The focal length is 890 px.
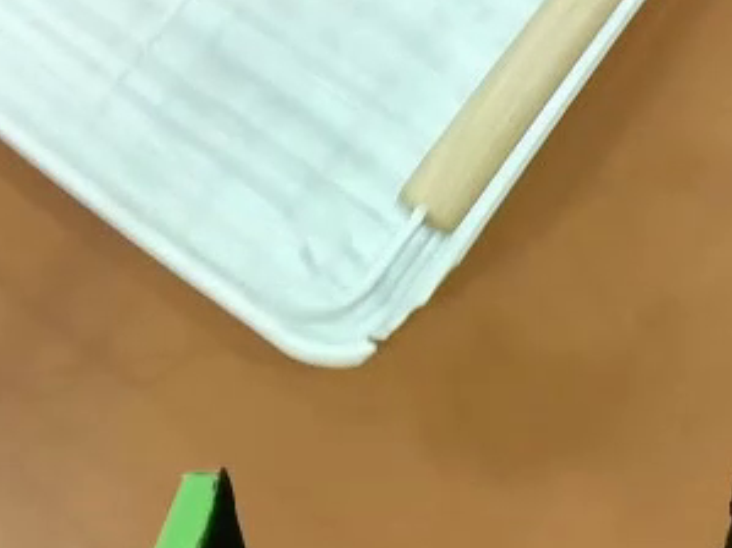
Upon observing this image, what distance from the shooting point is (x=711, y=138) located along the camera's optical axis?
0.332 metres

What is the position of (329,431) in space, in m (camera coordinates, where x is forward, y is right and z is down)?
(0.318, -0.014, 0.057)

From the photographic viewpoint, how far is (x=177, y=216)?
12.29 inches

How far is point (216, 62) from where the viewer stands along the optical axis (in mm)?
327

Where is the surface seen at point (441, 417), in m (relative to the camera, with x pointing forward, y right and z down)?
(0.319, 0.027, 0.052)

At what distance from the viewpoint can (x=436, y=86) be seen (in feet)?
1.056

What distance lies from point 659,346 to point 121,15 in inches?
9.63

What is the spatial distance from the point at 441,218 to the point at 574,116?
164 mm

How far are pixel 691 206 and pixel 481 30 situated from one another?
0.350ft

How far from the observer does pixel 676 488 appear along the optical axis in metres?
0.316

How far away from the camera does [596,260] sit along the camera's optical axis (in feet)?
1.069

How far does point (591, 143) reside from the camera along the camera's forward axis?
0.331m

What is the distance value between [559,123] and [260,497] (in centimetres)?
18.0

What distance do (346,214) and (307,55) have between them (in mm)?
64

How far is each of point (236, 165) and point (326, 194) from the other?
35 mm

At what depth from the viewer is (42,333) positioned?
32.1cm

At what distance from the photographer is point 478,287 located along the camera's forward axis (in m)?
0.324

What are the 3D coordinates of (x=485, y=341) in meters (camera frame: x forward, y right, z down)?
(0.322, 0.043, 0.025)
